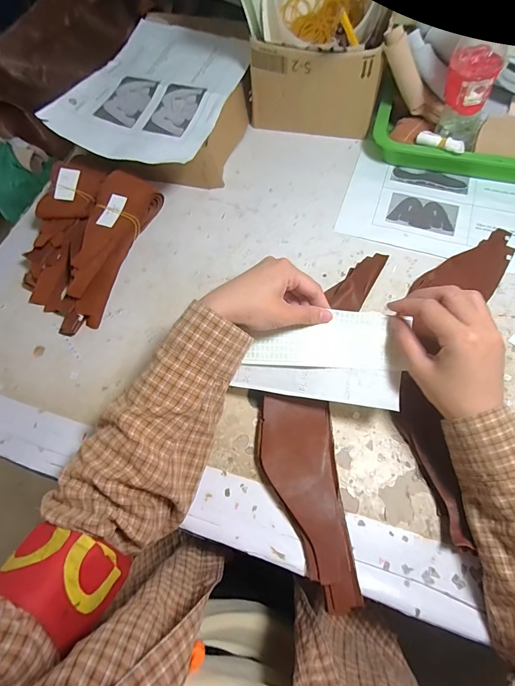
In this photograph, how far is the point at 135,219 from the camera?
18.09 inches

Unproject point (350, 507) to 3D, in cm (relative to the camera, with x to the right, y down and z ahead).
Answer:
(8.8, 15.6, 32.9)

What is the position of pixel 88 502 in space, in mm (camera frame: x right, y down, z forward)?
(-134, 127, 275)

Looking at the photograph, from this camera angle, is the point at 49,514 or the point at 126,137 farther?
the point at 126,137

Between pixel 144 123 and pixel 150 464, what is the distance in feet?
1.46

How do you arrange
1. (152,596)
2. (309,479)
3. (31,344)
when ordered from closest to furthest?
(152,596) < (309,479) < (31,344)

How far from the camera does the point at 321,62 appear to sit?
1.468 ft

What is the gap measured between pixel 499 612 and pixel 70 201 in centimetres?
62.0

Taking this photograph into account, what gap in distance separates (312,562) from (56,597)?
0.20m

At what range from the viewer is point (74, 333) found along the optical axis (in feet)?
1.39

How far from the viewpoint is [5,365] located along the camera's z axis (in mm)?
409

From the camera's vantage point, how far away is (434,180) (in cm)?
50.1

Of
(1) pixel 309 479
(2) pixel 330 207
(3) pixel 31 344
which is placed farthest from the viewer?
(2) pixel 330 207

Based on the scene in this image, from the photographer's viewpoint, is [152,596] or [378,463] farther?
[378,463]

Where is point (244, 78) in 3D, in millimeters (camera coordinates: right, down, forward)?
(-20, -388, 509)

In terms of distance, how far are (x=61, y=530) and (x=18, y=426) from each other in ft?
0.54

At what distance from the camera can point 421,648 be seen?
0.71 metres

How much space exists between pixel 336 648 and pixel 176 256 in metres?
0.46

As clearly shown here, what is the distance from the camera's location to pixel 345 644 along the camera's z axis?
13.00 inches

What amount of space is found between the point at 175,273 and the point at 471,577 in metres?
0.44

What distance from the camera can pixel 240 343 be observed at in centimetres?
30.9

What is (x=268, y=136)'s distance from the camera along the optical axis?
0.56 metres

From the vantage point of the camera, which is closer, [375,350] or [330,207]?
[375,350]
